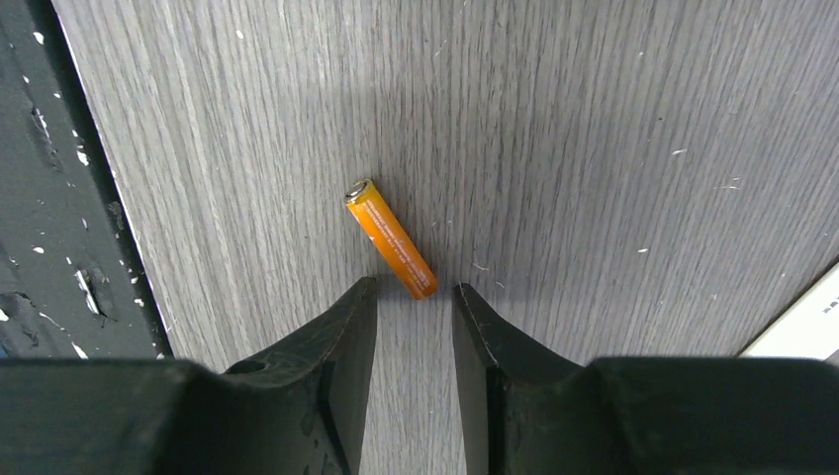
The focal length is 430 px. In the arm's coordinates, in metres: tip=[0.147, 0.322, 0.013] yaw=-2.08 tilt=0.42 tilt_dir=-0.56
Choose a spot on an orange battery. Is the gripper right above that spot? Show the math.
Orange battery: at (368, 207)
Where the gripper would land: (413, 287)
Gap right in the picture ≈ -0.014 m
Gap up in the picture ≈ 0.033 m
Picture right, in the arm's axes = (cos(yaw), sin(yaw)) = (cos(-2.08), sin(-2.08)) = (-0.487, -0.873)
Picture up, in the arm's axes = (-sin(yaw), cos(yaw)) = (0.873, -0.487)
Move = gap right · picture right + gap up · picture up = -0.014 · (-0.487, -0.873) + 0.033 · (0.873, -0.487) = (0.036, -0.004) m
Target = tip + move = (0.147, 0.322) + (0.036, -0.004) = (0.183, 0.318) m
Distance to move = √(0.036² + (-0.004)²) = 0.036 m
Lined up (within 0.02 m)? 0.036 ≥ 0.02, so no
